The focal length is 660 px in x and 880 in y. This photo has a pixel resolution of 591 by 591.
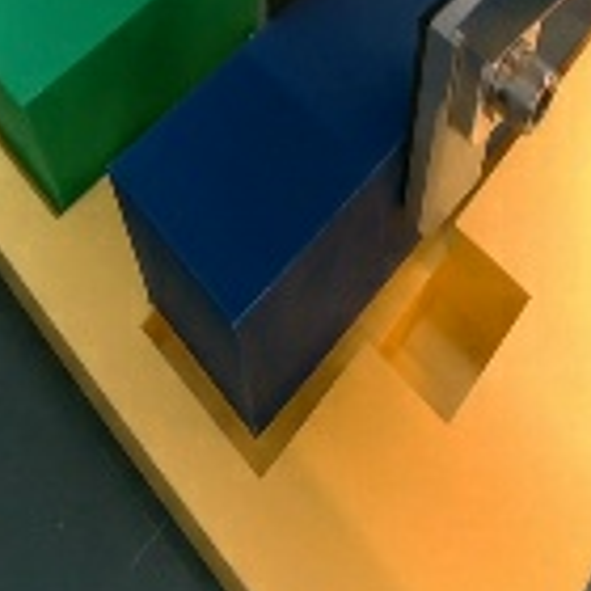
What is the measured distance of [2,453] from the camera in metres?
0.200

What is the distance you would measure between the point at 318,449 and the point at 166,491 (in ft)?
0.124

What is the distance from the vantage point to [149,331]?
160 mm

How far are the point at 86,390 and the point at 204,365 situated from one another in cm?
6.0

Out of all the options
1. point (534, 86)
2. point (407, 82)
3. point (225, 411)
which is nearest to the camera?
point (534, 86)

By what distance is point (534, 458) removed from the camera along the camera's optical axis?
0.138m

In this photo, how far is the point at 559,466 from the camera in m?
0.137

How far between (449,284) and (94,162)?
0.096m

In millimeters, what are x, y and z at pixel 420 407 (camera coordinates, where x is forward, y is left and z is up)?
(144, -27, -18)

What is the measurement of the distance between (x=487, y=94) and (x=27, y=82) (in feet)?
0.333

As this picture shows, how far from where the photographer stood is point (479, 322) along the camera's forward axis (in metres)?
0.175

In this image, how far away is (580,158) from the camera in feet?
0.552

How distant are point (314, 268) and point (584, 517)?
6.7cm

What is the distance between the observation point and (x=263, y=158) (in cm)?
12.4

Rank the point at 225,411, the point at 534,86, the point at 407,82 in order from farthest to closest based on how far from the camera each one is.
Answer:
the point at 225,411, the point at 407,82, the point at 534,86

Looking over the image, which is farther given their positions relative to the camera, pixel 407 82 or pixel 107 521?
pixel 107 521

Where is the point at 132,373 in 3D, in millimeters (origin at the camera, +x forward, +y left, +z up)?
(151, 36, -13)

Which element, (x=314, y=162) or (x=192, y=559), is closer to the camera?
(x=314, y=162)

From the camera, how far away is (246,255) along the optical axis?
11.5 centimetres

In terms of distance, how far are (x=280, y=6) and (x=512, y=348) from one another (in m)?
0.077

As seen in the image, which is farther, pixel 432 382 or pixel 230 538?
pixel 432 382

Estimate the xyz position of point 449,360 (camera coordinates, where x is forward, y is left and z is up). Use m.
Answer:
(0.176, -0.041, -0.013)

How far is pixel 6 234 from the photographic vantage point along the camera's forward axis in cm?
16.6
